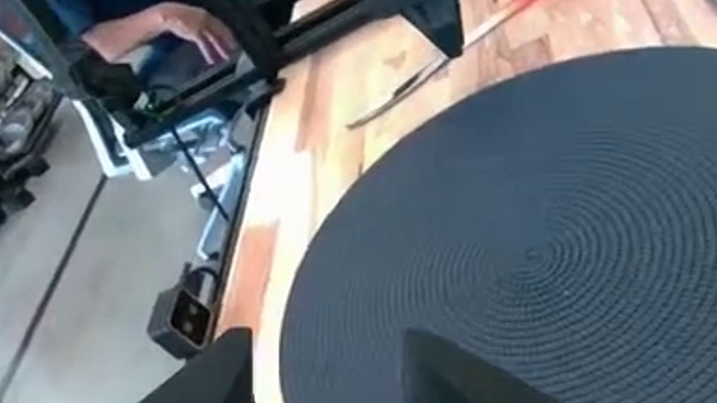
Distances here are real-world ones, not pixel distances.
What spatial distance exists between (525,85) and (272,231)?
0.25m

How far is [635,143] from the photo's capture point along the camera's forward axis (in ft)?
1.40

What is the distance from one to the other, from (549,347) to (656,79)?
21.7 centimetres

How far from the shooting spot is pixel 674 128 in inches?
16.49

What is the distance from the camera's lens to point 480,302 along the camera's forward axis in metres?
0.40

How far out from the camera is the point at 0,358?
86.56 inches

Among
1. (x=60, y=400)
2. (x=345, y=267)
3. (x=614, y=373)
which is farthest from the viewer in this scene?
(x=60, y=400)

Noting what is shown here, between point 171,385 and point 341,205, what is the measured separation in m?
0.47

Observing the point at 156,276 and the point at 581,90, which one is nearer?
the point at 581,90

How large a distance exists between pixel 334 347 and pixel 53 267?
8.051 feet

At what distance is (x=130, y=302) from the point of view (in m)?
1.99

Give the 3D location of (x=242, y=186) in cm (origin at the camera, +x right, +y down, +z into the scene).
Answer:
(-12.7, -1.6, 65.6)

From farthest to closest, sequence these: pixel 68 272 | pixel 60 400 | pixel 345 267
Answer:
pixel 68 272
pixel 60 400
pixel 345 267

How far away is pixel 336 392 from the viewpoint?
40.4 centimetres

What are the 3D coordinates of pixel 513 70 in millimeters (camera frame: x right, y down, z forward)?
(128, -109, 549)

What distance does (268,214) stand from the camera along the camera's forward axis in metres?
0.59

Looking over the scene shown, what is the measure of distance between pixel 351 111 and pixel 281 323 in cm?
25.5

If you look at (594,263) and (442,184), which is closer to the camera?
(594,263)

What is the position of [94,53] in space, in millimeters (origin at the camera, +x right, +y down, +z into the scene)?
(-370, -208, 829)

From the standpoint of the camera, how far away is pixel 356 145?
0.59 meters

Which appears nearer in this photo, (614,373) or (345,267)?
(614,373)

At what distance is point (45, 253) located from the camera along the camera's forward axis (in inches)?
104.13

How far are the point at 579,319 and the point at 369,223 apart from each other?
7.59 inches
